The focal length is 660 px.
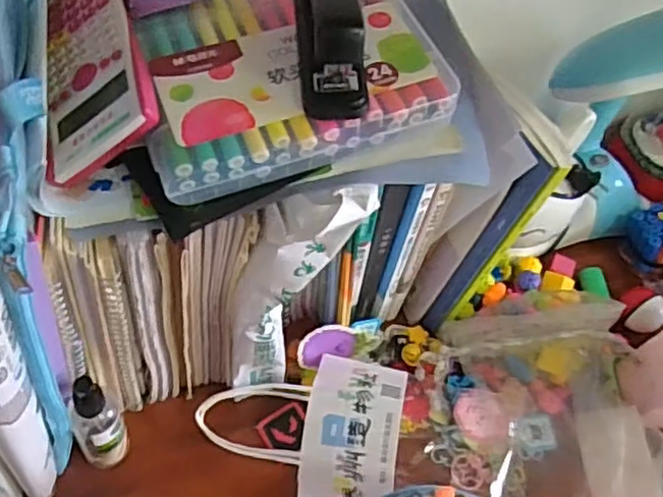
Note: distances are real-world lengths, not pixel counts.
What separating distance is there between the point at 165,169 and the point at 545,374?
0.450 m

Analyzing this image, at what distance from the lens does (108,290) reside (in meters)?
0.413

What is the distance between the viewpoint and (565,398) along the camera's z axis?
25.55 inches

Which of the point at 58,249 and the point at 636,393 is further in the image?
the point at 636,393

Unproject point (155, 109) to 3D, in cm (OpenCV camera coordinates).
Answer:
(-10.0, -7.9, 36.6)

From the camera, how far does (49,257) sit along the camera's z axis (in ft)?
1.267

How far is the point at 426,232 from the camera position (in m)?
0.551

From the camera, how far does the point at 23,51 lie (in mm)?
380

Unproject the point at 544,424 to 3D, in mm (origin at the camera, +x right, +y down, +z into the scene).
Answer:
(198, 163, 637)

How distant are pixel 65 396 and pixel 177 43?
0.877ft

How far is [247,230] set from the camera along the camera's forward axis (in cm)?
42.5

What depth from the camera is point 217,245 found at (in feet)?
1.426

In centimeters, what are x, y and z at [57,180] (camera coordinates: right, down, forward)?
(-16.4, -4.0, 38.4)

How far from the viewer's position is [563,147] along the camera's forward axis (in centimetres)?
48.1

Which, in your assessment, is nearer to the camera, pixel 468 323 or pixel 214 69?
pixel 214 69

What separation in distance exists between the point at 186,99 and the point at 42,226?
0.384 feet

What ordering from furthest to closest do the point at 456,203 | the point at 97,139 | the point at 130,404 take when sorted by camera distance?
the point at 130,404 > the point at 456,203 > the point at 97,139

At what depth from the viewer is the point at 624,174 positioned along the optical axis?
0.742m

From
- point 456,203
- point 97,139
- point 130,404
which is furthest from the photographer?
point 130,404

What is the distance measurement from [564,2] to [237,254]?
0.442 meters

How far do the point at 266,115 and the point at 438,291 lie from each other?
312 mm

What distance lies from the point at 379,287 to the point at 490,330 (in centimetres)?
11.3

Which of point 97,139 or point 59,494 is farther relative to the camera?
point 59,494
